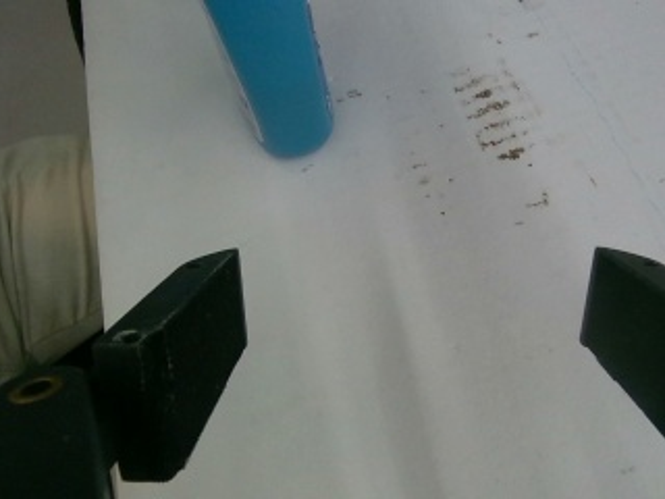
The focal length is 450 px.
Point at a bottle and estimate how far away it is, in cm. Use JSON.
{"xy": [262, 25], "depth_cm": 18.4}
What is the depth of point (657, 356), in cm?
7.9
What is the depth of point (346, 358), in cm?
22.2
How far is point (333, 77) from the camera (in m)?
0.287
